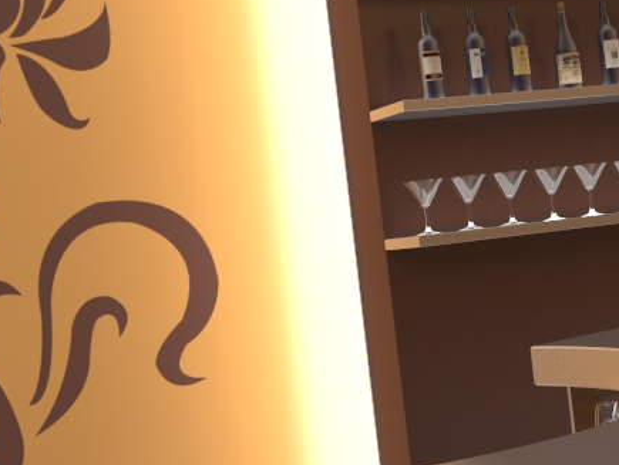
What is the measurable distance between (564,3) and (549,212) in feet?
2.40

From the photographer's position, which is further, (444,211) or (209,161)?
(209,161)

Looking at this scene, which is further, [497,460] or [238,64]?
[238,64]

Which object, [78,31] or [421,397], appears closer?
[421,397]

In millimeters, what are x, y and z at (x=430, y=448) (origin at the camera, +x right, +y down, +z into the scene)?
(398, 710, 4136)

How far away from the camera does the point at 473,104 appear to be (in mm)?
3973

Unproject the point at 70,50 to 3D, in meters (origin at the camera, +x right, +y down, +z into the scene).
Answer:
(-0.84, -0.64, 4.43)

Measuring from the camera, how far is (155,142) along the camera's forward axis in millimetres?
4564

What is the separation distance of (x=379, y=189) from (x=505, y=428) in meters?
0.92

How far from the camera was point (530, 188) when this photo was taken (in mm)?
4311

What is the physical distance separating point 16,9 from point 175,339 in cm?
128

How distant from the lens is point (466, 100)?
3.97m

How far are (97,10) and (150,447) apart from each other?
5.12 feet

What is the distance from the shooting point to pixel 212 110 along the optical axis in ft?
15.4

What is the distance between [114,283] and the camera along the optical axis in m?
4.45

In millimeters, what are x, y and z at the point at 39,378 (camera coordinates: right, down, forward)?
(-918, 498, 4297)

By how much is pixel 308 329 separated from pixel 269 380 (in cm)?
25

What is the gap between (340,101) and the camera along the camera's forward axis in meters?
5.70

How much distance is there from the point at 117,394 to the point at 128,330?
227mm

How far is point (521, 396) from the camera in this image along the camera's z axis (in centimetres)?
426

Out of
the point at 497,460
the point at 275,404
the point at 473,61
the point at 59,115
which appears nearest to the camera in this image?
the point at 497,460

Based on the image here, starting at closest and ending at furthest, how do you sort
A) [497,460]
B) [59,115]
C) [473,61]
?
[497,460] < [473,61] < [59,115]

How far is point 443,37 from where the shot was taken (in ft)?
13.9
